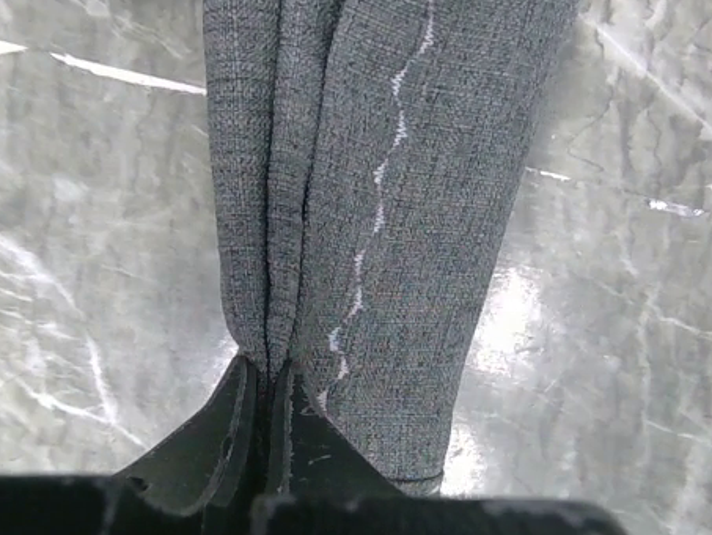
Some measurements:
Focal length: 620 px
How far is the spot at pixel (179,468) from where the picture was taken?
80 mm
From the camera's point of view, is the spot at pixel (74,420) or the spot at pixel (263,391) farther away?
The spot at pixel (74,420)
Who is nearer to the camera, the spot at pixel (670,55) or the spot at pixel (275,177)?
The spot at pixel (275,177)
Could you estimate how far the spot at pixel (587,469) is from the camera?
204 mm
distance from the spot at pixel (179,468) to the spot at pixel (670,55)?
177 mm
